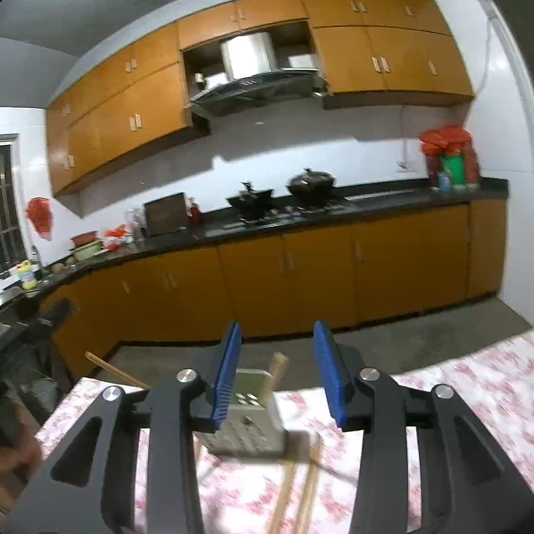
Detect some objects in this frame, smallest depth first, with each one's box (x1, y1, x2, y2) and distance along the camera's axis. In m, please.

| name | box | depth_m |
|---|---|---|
| wooden cabinet | [466, 200, 507, 298] | 1.198 |
| range hood | [188, 32, 323, 118] | 1.201 |
| wooden cabinet | [41, 285, 94, 380] | 1.301 |
| wooden cabinet | [353, 205, 468, 321] | 1.365 |
| wooden cabinet | [282, 225, 357, 331] | 1.414 |
| green plastic container | [441, 154, 465, 189] | 1.424 |
| wooden cabinet | [218, 236, 297, 337] | 1.489 |
| wooden cabinet | [152, 247, 234, 341] | 1.571 |

